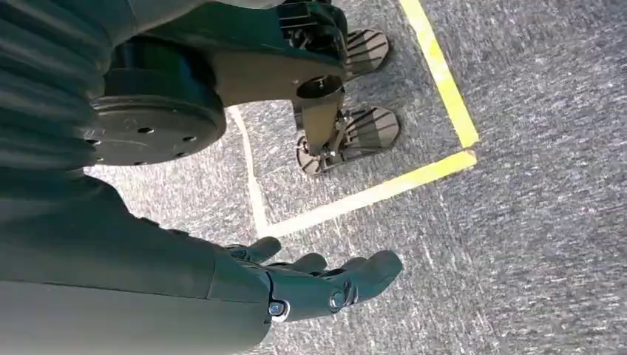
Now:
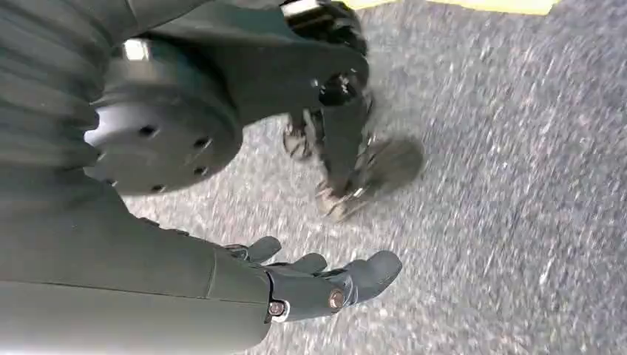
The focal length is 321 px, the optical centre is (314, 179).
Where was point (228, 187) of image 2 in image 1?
hidden
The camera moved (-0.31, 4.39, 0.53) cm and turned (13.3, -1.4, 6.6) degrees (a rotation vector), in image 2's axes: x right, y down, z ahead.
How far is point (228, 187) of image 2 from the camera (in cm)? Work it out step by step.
Match in image 1: hidden, so can't triangulate
Depth by eye ~ 69.9 cm
